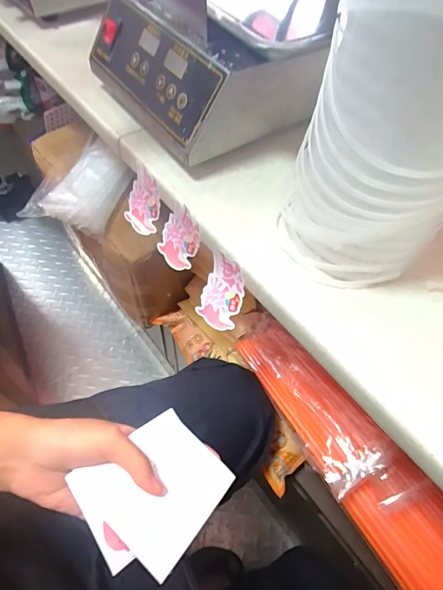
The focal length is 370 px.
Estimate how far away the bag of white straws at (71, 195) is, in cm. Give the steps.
Edge pixels: (97, 137), (32, 218)
Real span ≈ 15.7 cm
Apparent span = sqrt((97 - 32)^2 + (218 - 137)^2) = 104 px
Depth = focal length * real span / apparent span = 370 * 15.7 / 104 = 55.9 cm
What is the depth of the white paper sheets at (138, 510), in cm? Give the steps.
Edge pixels: (99, 549), (228, 467)
Real span ≈ 12.5 cm
Apparent span = sqrt((228 - 99)^2 + (549 - 467)^2) = 153 px
Depth = focal length * real span / apparent span = 370 * 12.5 / 153 = 30.2 cm
